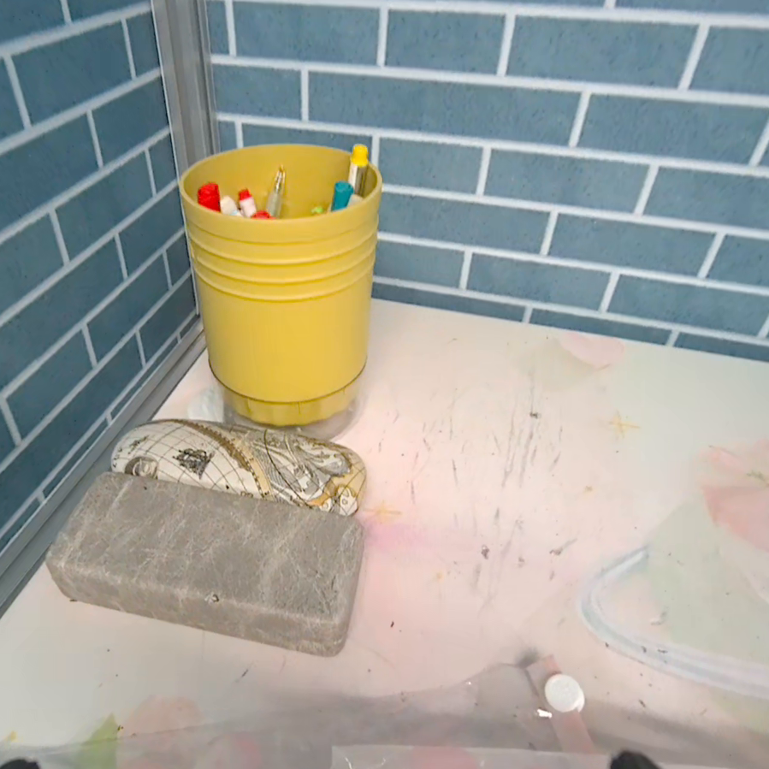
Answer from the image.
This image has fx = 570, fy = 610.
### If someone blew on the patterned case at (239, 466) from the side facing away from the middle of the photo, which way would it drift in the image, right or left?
right

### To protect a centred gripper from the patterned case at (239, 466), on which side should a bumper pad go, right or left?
left

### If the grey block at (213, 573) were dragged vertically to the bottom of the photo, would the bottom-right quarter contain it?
no

